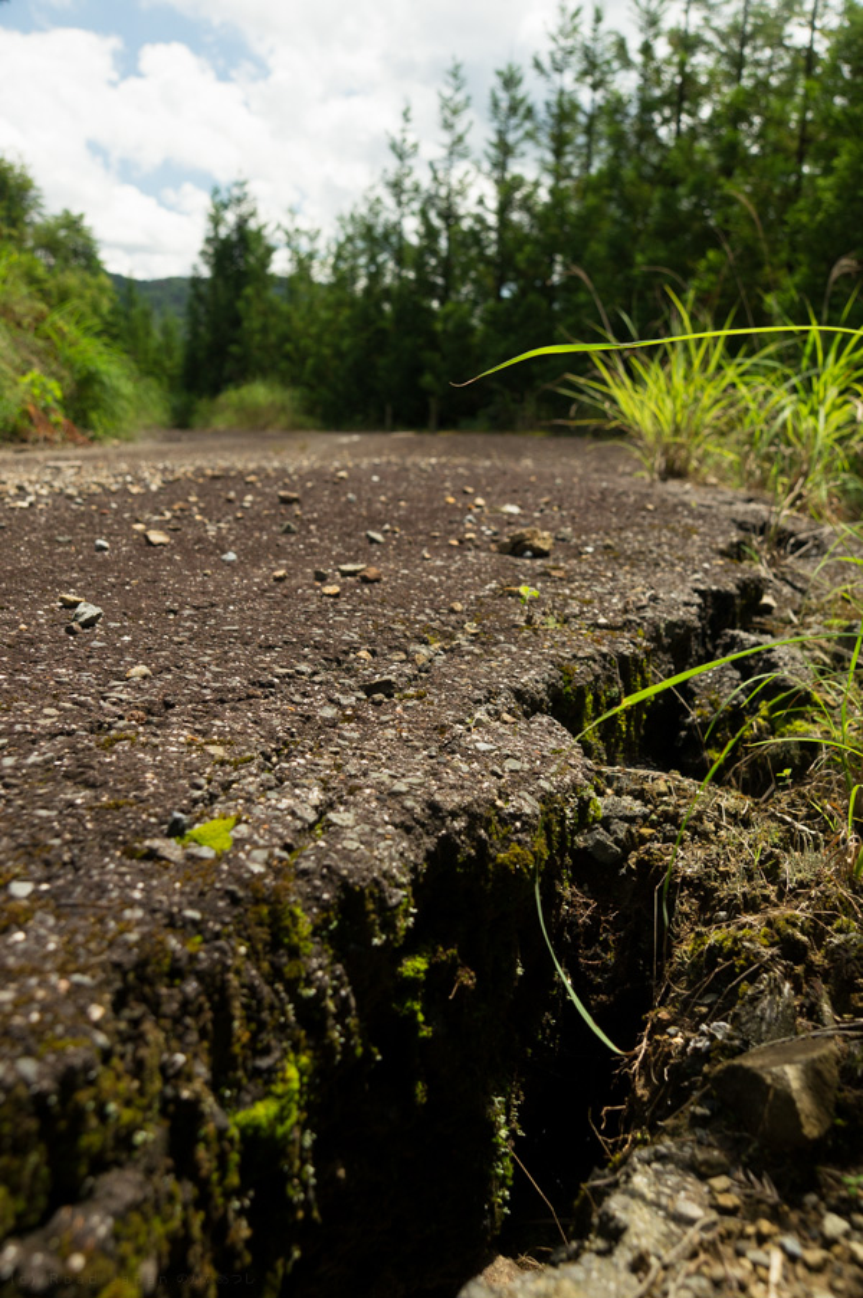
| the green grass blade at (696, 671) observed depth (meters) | 0.678 |
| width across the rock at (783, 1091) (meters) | 0.070 |
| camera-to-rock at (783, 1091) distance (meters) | 0.571 |
